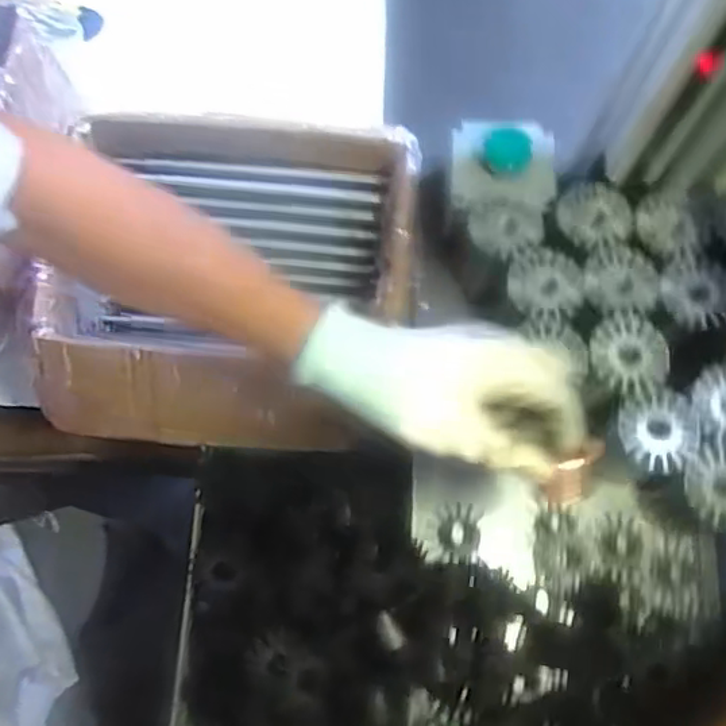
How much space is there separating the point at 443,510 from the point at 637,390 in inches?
6.35

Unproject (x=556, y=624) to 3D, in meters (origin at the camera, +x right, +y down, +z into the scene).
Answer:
(0.132, 0.178, 0.518)

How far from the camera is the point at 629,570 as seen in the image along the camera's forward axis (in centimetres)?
53.5

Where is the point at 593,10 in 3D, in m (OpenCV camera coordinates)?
(0.624, -0.957, 2.058)

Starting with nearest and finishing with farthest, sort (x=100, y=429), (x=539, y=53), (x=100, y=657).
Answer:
(x=100, y=429), (x=100, y=657), (x=539, y=53)

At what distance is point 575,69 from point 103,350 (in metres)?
1.93

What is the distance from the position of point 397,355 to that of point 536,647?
0.24 meters

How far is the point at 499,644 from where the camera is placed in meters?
0.52

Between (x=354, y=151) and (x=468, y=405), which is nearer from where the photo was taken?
(x=468, y=405)

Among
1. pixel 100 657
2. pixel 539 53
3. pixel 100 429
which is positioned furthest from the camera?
pixel 539 53

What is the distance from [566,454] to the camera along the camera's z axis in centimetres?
41.9

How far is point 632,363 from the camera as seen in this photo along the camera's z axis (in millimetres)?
510

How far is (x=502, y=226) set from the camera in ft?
1.80

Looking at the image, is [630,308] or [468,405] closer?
[468,405]

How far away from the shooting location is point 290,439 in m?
0.59

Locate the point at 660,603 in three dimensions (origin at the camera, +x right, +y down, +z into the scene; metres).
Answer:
(0.208, 0.169, 0.531)

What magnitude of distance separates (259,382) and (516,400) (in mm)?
239

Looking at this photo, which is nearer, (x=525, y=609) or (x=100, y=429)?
(x=525, y=609)

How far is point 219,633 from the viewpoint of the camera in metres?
0.55

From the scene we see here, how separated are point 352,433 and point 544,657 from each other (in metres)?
0.20

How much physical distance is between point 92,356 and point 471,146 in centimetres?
33.7

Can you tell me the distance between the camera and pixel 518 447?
40.9cm

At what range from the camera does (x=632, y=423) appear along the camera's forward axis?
49.4 centimetres
